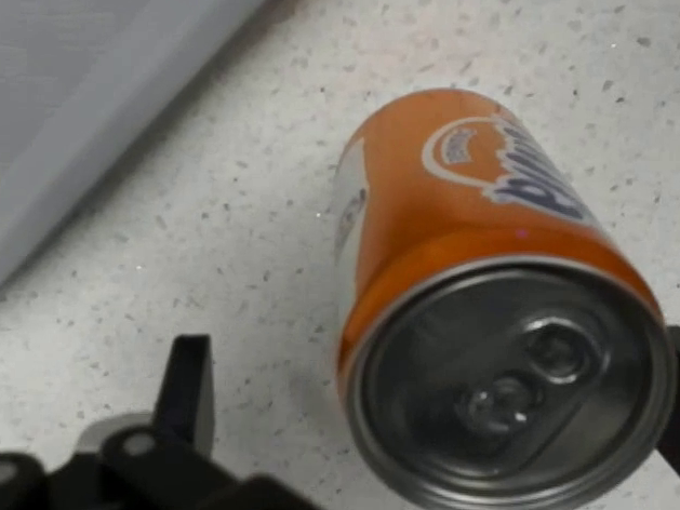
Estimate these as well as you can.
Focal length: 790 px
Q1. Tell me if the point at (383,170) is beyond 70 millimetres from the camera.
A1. Yes

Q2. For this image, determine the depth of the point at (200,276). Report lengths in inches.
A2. Around 9.3 inches

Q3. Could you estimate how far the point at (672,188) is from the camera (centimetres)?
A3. Around 22.7 centimetres

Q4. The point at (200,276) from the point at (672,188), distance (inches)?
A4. Around 5.4 inches

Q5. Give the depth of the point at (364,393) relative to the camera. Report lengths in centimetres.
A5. Around 13.5 centimetres

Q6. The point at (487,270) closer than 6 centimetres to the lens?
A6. No

